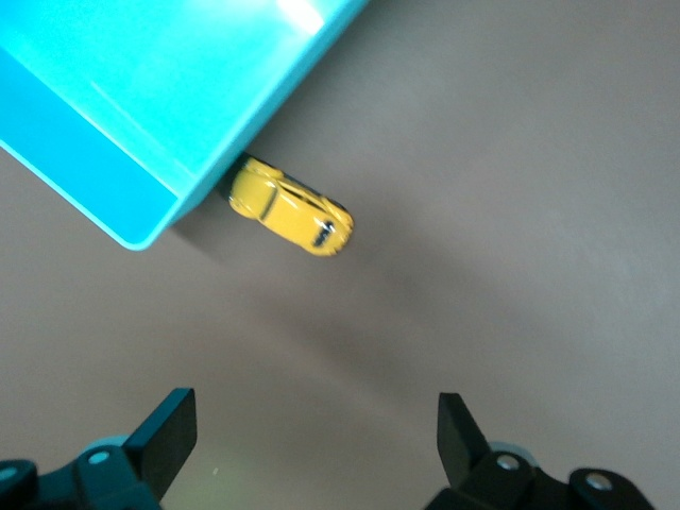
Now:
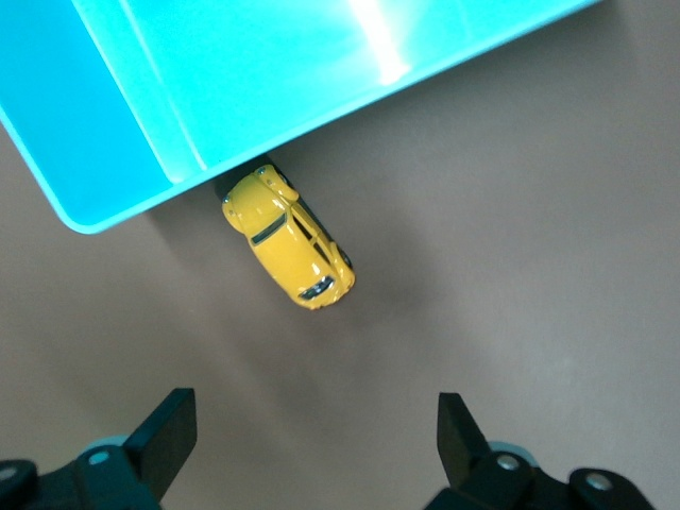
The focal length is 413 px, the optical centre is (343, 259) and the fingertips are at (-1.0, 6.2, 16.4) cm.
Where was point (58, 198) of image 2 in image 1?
[113, 229]
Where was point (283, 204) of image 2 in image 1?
[272, 182]
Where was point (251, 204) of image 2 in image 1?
[250, 193]
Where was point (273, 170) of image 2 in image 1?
[254, 160]
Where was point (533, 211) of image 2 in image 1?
[467, 104]
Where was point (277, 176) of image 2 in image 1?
[260, 164]
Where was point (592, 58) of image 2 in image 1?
out of view
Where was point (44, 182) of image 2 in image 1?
[96, 219]
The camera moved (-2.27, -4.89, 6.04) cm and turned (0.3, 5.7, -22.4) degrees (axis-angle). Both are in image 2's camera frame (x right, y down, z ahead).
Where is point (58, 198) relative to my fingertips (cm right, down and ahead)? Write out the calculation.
In image 1: (113, 229)
Lens distortion: small
Without the rotation = (113, 229) rotated by (-0.3, -5.7, 22.4) degrees = (88, 131)
Disparity in y = 131 - 198 = -67 px
Pixels from centre = 131 - 259 = -128 px
Depth = (focal length × move down - pixels from centre × move ahead) / disparity = (413 × (-4.89) - (-128) × 6.04) / (-67) = (-2019.57 - (-773.12)) / (-67) = -1246.45 / (-67) = 18.6 cm
Right of the camera = (x - centre x) × depth / focal length = (58 - 343) × 18.6 / 413 = -12.8 cm
Down from the camera = (y - centre y) × depth / focal length = (198 - 259) × 18.6 / 413 = -2.7 cm
From the fingertips = (right, down, depth) - fingertips = (-12.8, -2.7, 18.6) - (-1.0, 6.2, 16.4) = (-11.8, -8.9, 2.2) cm
Between the fingers? no
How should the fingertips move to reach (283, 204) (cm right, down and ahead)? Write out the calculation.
In image 1: (272, 182)
Lens distortion: small
Without the rotation = (272, 182) rotated by (-0.3, -5.7, 22.4) degrees = (265, 153)
Disparity in y = 153 - 204 = -51 px
Pixels from centre = 153 - 259 = -106 px
Depth = (focal length × move down - pixels from centre × move ahead) / disparity = (413 × (-4.89) - (-106) × 6.04) / (-51) = (-2019.57 - (-640.24)) / (-51) = -1379.33 / (-51) = 27.0 cm
Right of the camera = (x - centre x) × depth / focal length = (283 - 343) × 27.0 / 413 = -3.9 cm
Down from the camera = (y - centre y) × depth / focal length = (204 - 259) × 27.0 / 413 = -3.6 cm
From the fingertips = (right, down, depth) - fingertips = (-3.9, -3.6, 27.0) - (-1.0, 6.2, 16.4) = (-2.9, -9.8, 10.6) cm
Between the fingers? no
